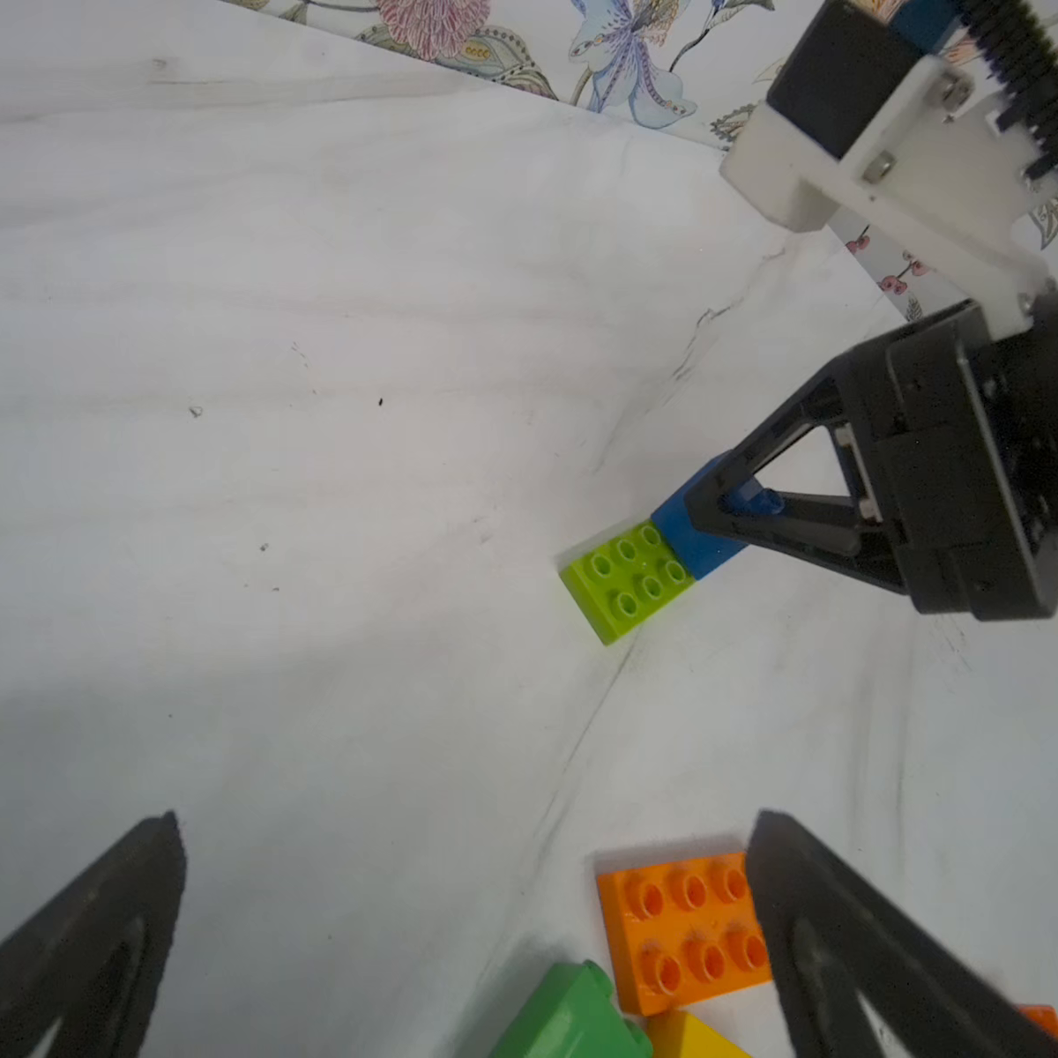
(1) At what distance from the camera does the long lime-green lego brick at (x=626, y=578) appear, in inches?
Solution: 8.9 in
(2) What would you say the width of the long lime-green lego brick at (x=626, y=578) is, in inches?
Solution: 1.2 in
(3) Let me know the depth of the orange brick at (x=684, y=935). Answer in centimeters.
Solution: 16.9 cm
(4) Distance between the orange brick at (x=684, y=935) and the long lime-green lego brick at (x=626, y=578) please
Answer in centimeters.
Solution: 10.6 cm
